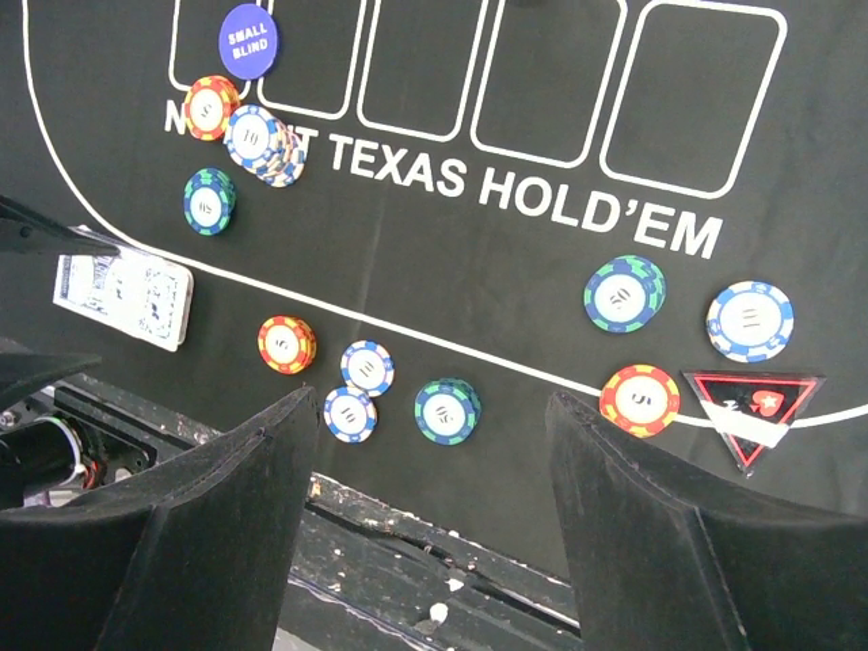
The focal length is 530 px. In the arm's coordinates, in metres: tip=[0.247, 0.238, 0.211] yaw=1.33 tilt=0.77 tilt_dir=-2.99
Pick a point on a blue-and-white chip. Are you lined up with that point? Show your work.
Blue-and-white chip: at (752, 318)
Where the gripper would land if it went straight down: (541, 315)
Error right in the image ≈ 0.113 m
Error up in the image ≈ 0.007 m
Image right, in the arm's axes = (cos(yaw), sin(yaw)) = (cos(1.33), sin(1.33)) = (0.238, 0.971)
Image up, in the arm's axes = (-sin(yaw), cos(yaw)) = (-0.971, 0.238)
Move = error right * image right + error up * image up = 0.113 * (0.238, 0.971) + 0.007 * (-0.971, 0.238) = (0.020, 0.111) m
New position = tip + move = (0.247, 0.238) + (0.020, 0.111) = (0.267, 0.349) m
Length of the move = sqrt(0.020^2 + 0.111^2) = 0.113 m
Lined up (within 0.02 m)? 0.113 >= 0.02, so no
